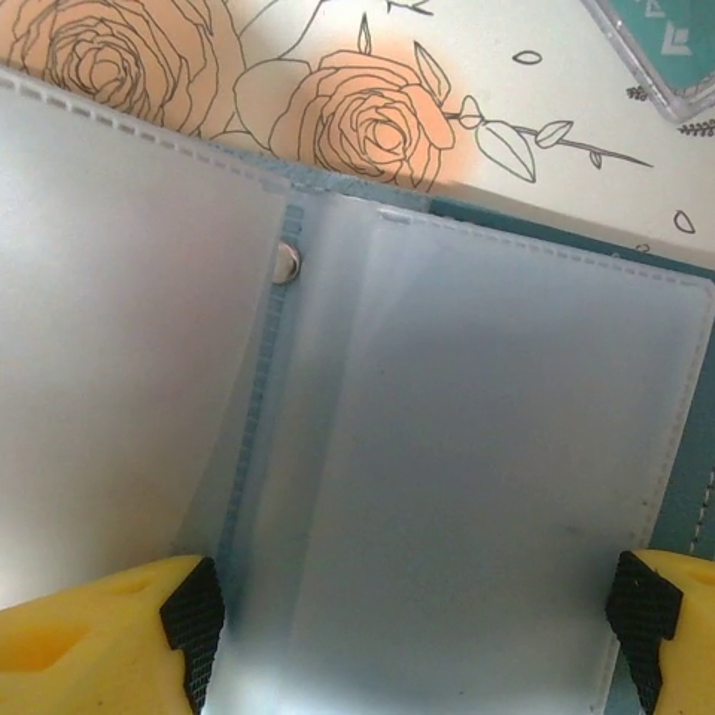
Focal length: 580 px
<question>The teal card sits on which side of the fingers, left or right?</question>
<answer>Right</answer>
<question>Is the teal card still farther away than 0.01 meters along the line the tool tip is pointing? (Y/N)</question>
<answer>Y</answer>
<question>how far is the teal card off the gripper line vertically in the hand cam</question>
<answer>Up: 0.08 meters</answer>
